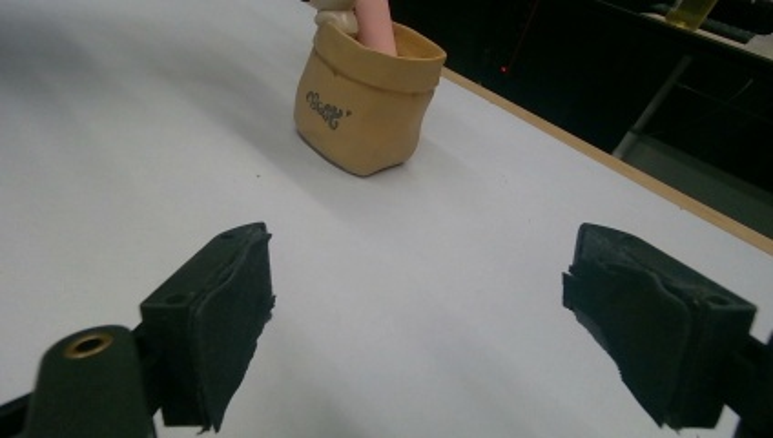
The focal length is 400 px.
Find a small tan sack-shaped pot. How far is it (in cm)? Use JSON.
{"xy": [365, 90], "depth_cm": 21.6}
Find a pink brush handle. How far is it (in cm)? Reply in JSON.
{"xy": [374, 22], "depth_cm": 22.9}
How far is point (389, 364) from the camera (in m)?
0.153
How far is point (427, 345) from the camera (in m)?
0.164
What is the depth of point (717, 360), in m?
0.063
